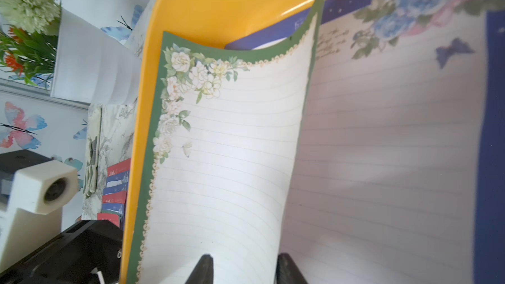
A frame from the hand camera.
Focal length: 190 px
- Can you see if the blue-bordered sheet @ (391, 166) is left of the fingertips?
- Nope.
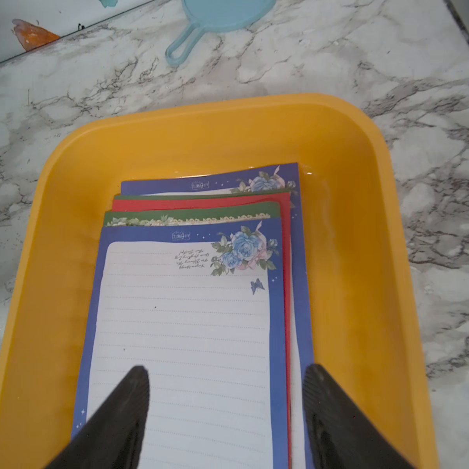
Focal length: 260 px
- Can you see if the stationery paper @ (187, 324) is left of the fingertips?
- Yep.
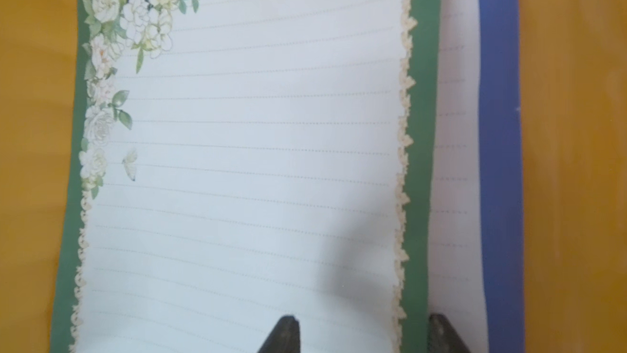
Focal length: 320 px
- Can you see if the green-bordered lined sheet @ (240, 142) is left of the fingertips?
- Yep.
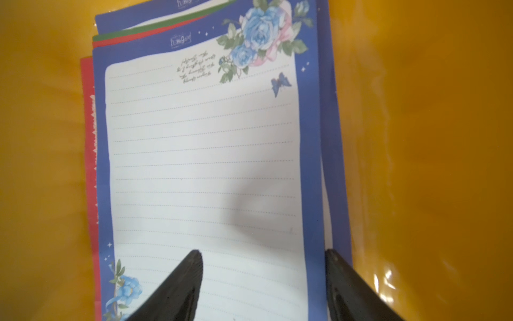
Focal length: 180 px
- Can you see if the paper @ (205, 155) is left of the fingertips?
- Yep.
